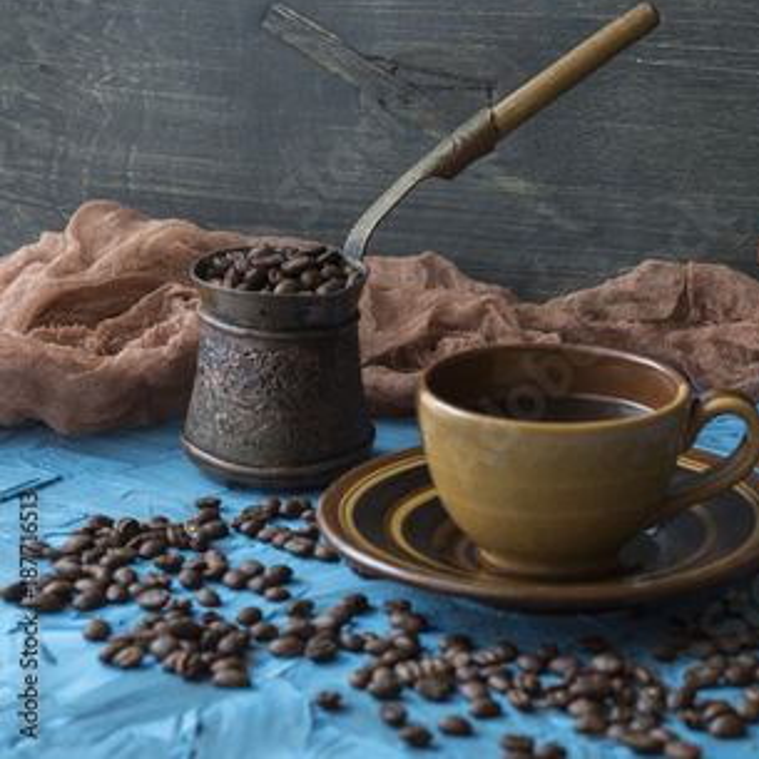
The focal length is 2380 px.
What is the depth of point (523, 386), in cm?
79.6
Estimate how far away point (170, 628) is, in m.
0.755
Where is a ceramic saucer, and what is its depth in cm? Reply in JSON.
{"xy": [449, 558], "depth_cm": 77.7}
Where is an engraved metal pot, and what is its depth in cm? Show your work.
Location: (277, 386)
Edges: (225, 250), (284, 488)
Size in the image = √((284 - 225)² + (488 - 250)²) = 245 px
Real size ≈ 8.8 cm
Depth = focal length × real size / size in the image = 2380 × 8.8 / 245 = 85.5 cm
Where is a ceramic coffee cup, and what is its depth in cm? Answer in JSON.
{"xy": [568, 451], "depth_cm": 73.6}
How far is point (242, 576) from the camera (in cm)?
79.4
